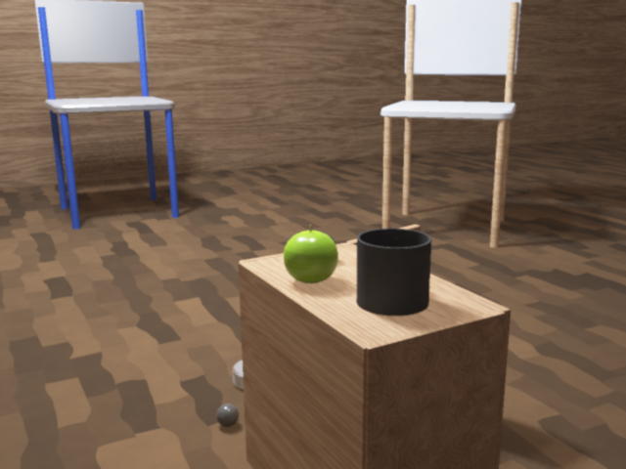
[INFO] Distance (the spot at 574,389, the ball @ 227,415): 676 mm
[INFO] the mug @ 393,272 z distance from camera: 752 mm
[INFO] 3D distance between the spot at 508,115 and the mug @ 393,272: 1500 mm
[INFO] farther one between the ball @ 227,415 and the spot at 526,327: the spot at 526,327
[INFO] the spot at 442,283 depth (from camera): 873 mm
